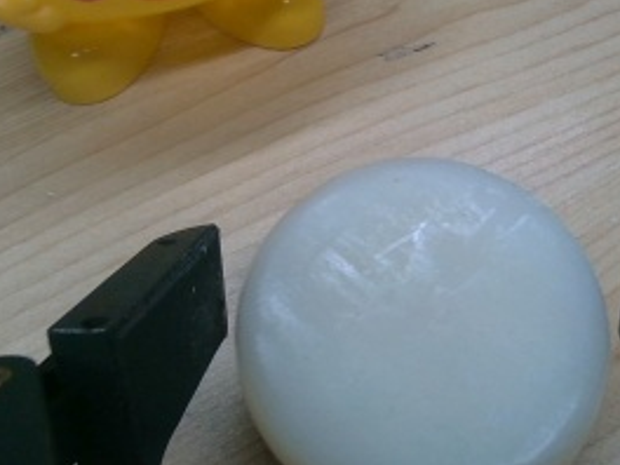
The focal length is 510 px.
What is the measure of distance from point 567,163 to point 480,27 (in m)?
0.059

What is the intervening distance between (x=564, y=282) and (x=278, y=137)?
0.091 meters

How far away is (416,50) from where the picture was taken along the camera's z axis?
6.31 inches

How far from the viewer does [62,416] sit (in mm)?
67

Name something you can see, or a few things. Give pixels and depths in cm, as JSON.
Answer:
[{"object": "white ball", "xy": [421, 325], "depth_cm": 8.2}]

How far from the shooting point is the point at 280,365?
8.5 cm

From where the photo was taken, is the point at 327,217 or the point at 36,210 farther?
the point at 36,210

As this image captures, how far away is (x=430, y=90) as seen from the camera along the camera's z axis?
15.2cm

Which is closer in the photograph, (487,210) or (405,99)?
(487,210)

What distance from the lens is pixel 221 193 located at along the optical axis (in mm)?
141

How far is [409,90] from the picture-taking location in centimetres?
15.2

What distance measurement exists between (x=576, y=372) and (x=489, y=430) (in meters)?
0.018

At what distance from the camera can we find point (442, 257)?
86mm

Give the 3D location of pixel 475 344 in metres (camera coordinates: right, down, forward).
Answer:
(0.027, 0.018, 0.080)

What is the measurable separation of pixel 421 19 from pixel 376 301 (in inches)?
4.72

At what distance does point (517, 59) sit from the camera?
6.11 inches

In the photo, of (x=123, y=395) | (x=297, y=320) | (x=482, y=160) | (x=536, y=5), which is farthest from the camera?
(x=536, y=5)

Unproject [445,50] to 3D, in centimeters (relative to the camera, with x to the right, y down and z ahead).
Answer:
(4.4, -5.9, 15.9)
